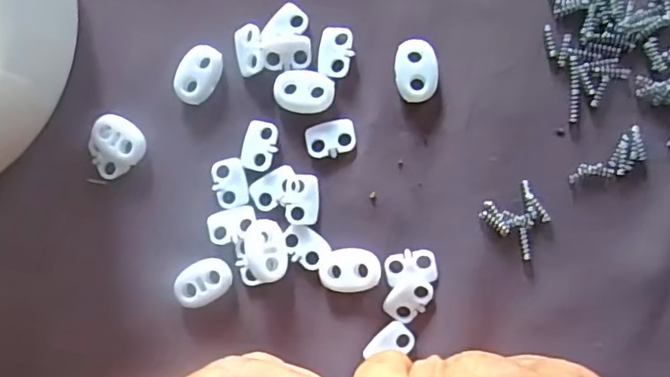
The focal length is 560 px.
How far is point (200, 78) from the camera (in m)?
0.211
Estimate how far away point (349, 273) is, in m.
0.200
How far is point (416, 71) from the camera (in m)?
0.202
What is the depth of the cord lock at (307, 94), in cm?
20.9
